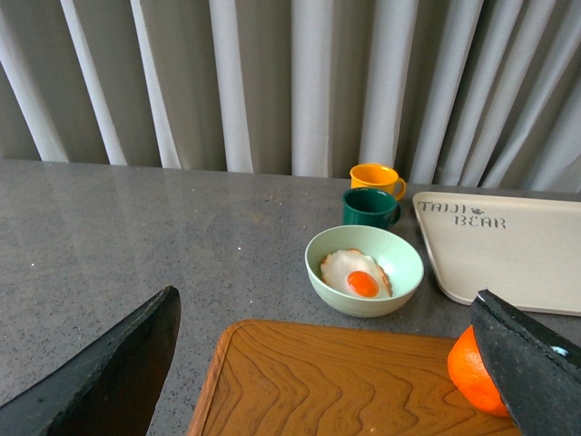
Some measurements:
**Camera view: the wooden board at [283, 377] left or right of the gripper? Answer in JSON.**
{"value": "left"}

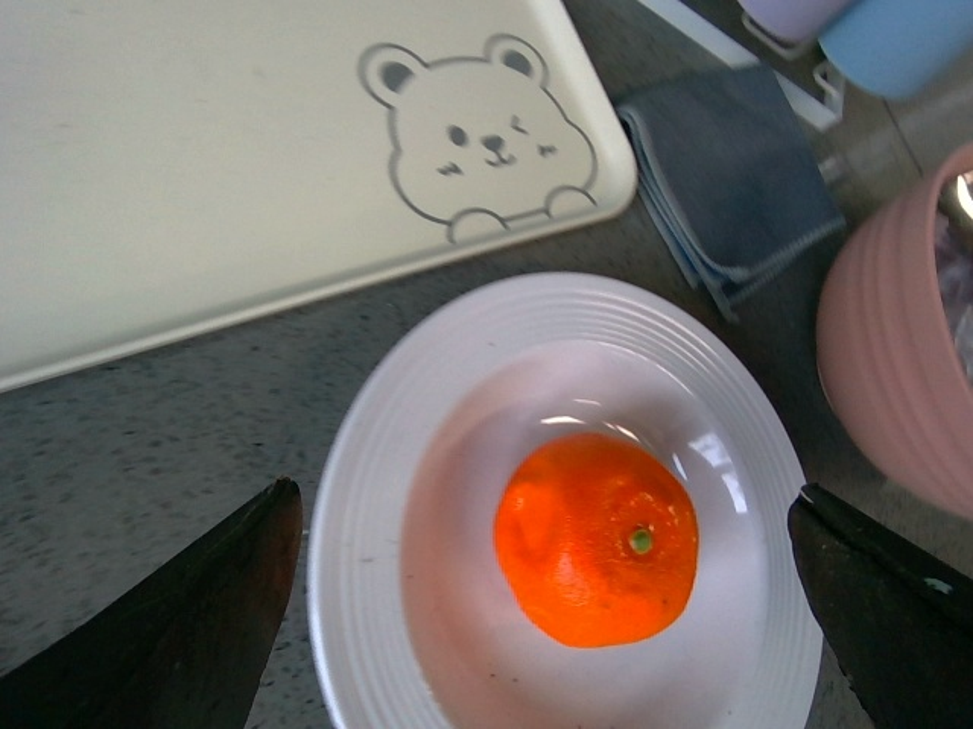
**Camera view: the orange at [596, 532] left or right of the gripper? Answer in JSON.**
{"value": "right"}

